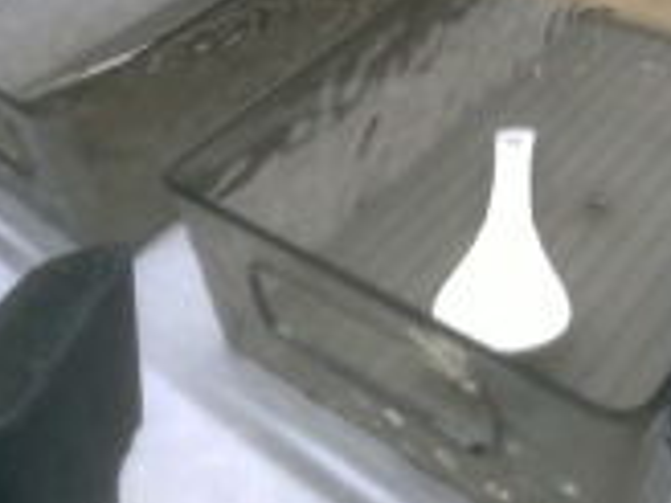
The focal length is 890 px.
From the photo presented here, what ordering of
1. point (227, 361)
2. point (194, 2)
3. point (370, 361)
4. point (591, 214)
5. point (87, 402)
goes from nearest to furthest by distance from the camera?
point (87, 402) < point (370, 361) < point (227, 361) < point (591, 214) < point (194, 2)

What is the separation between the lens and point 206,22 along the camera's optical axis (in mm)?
327

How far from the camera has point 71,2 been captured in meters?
0.45

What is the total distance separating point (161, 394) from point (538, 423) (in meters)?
0.14

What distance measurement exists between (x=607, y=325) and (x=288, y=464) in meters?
0.11

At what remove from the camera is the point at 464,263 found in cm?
30.1

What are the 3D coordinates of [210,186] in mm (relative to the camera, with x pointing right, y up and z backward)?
(-39, 21, -279)

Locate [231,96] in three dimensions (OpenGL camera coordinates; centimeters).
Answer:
(-4.1, 6.2, -35.3)

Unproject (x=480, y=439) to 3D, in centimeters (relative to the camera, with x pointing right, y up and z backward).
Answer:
(3.7, -4.8, -22.8)

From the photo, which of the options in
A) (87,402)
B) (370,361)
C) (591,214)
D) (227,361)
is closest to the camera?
(87,402)

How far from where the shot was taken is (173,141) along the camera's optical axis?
1.119ft

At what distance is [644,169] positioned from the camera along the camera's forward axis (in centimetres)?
34.5

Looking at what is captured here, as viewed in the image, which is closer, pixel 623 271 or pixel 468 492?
pixel 468 492

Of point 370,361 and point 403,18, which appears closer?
point 370,361

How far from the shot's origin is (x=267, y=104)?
0.29m

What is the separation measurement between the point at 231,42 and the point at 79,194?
0.08 meters

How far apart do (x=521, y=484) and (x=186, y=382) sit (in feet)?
0.41

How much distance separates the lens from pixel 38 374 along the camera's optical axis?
0.227ft

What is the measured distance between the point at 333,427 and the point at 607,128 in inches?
6.93

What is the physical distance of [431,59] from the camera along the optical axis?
34.7cm

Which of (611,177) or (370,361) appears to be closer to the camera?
(370,361)

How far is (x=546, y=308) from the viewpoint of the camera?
28.1 centimetres

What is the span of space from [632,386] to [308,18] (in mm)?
194
